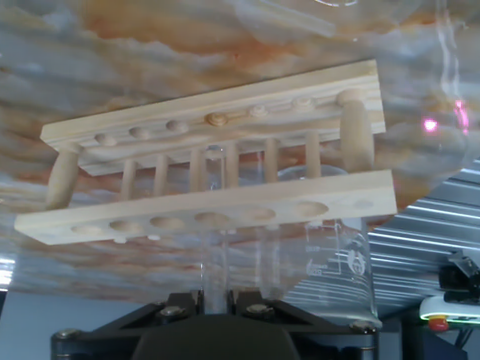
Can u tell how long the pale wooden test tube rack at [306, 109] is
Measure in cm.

21.7 cm.

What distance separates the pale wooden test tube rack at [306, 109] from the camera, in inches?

11.1 in.

